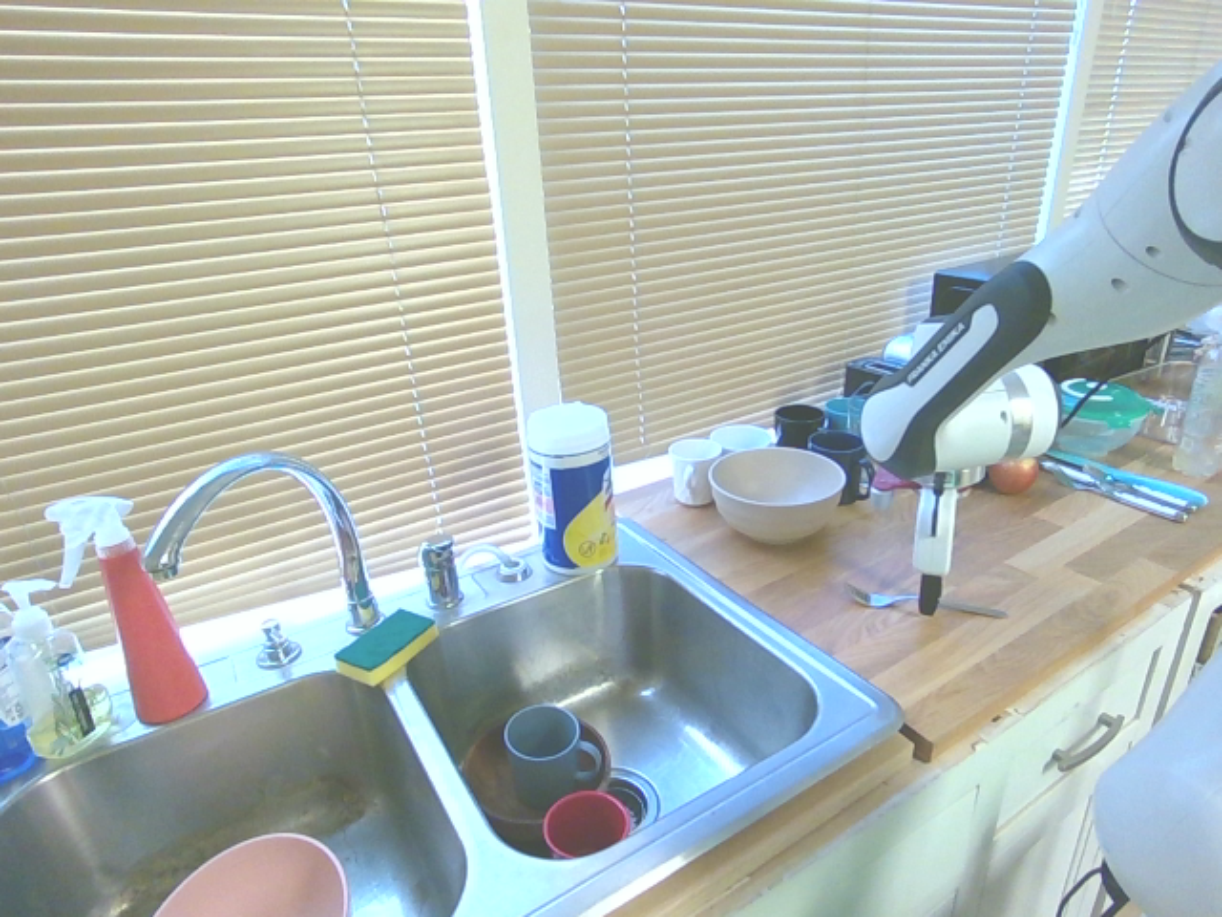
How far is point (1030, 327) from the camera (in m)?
0.524
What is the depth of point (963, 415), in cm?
66.1
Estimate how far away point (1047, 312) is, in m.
0.516
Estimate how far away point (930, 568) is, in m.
0.772
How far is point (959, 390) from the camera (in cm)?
59.1
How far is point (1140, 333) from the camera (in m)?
0.509
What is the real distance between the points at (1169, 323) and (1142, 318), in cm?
2.3
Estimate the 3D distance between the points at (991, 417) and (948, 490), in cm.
14.8
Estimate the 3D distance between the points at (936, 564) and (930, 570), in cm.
0.9
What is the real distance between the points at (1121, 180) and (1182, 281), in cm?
7.3
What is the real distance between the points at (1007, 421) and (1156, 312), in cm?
19.0
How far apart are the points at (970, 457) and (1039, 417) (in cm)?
6.8
